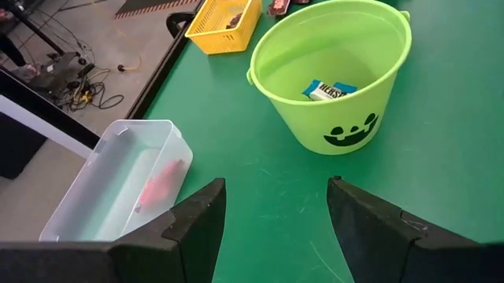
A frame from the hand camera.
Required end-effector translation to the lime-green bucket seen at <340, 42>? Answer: 0.093 m right, 0.066 m up and 0.234 m forward in the gripper frame.
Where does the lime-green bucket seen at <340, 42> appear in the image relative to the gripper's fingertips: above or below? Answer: In the image, the lime-green bucket seen at <340, 42> is above the gripper's fingertips.
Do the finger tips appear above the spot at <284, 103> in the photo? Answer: No.
